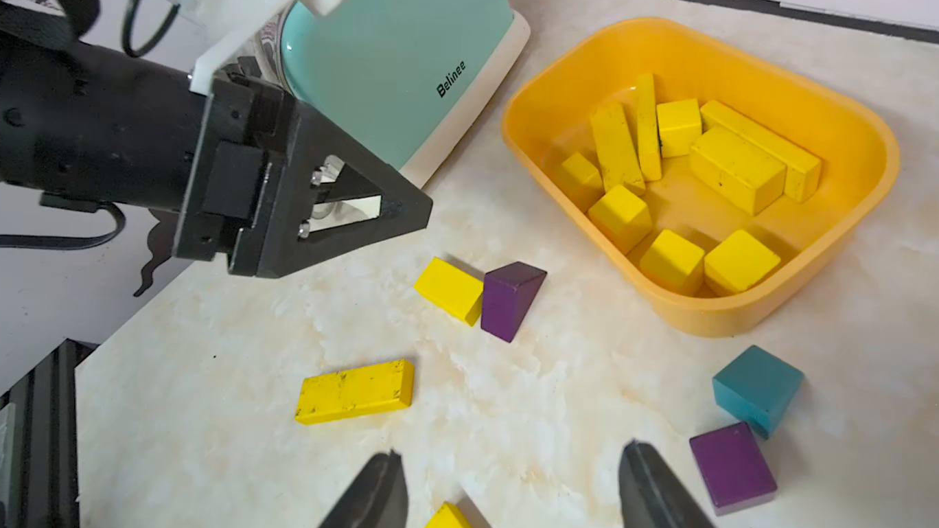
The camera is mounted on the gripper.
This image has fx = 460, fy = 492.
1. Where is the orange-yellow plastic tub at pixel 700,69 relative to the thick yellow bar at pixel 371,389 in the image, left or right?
right
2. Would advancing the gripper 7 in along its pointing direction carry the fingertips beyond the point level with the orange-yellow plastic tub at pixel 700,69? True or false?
false
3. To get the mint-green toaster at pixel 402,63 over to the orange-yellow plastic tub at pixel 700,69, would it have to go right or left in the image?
right
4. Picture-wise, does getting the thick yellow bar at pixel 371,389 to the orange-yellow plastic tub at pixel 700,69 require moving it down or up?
up
